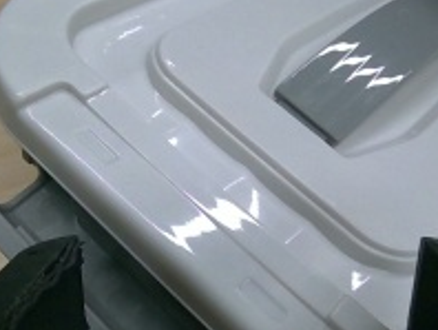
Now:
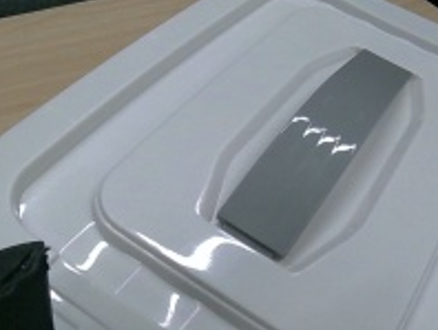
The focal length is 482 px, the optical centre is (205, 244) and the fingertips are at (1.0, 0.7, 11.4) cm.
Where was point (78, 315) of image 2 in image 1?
[123, 146]
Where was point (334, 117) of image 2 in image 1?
[398, 38]
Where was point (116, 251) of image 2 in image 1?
[166, 102]
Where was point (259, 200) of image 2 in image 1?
[318, 89]
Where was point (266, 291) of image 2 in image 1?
[318, 169]
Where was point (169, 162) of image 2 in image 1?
[233, 37]
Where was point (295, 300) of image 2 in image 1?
[346, 183]
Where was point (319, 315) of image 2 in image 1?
[369, 203]
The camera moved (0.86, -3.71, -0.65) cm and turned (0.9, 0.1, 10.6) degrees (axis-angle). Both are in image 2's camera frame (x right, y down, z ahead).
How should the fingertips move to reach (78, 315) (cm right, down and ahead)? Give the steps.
Same point in image 1: (123, 146)
Lens distortion: small
With the camera's turn undone = (123, 146) rotated by (-0.9, -0.1, -10.6) degrees = (106, 171)
Parallax in y = 171 - 315 = -144 px
Pixels from centre = 171 - 244 = -73 px
Depth = (focal length * move down - pixels from centre * move ahead) / parallax = (482 * (-3.71) - (-73) * (-0.65)) / (-144) = (-1788.22 - 47.45) / (-144) = -1835.67 / (-144) = 12.7 cm
Right of the camera = (x - centre x) * depth / focal length = (78 - 205) * 12.7 / 482 = -3.3 cm
Down from the camera = (y - centre y) * depth / focal length = (315 - 244) * 12.7 / 482 = 1.9 cm
Offset = (right, down, depth) - fingertips = (-3.3, 1.9, 12.7) - (1.0, 0.7, 11.4) = (-4.3, 1.2, 1.3) cm
If I closed now, would that point be between the fingertips? maybe
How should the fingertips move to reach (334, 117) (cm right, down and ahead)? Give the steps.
Same point in image 1: (398, 38)
Lens distortion: small
With the camera's turn undone = (398, 38) rotated by (-0.9, -0.1, -10.6) degrees = (356, 15)
Parallax in y = 15 - 117 = -102 px
Pixels from centre = 15 - 244 = -229 px
Depth = (focal length * move down - pixels from centre * move ahead) / parallax = (482 * (-3.71) - (-229) * (-0.65)) / (-102) = (-1788.22 - 148.85) / (-102) = -1937.07 / (-102) = 19.0 cm
Right of the camera = (x - centre x) * depth / focal length = (334 - 205) * 19.0 / 482 = 5.1 cm
Down from the camera = (y - centre y) * depth / focal length = (117 - 244) * 19.0 / 482 = -5.0 cm
Offset = (right, down, depth) - fingertips = (5.1, -5.0, 19.0) - (1.0, 0.7, 11.4) = (4.1, -5.7, 7.6) cm
If I closed now, would that point be between the fingertips? no
